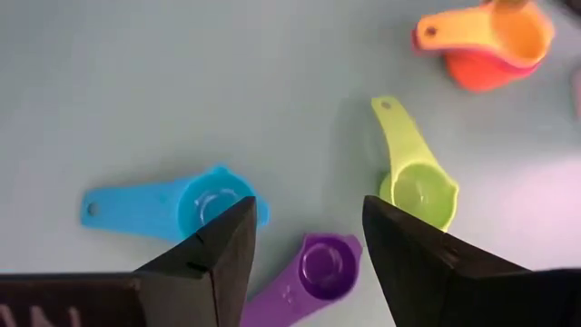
Input: How far do you have to raise or lower the gripper, in its own frame, to point straight at the purple cup at pixel (x=315, y=282)?
Output: 121 millimetres down
Input: Determine the axial distance between the fingertips and the blue measuring cup at pixel (x=162, y=210).
Output: 88 millimetres
Input: Project the fingertip-to-purple cup at pixel (x=315, y=282) vector onto the approach axis: how long is it?
Output: 99 millimetres
Input: How far do the fingertips need to slide left or right to match up with the blue measuring cup at pixel (x=162, y=210)?
Output: 101 millimetres left
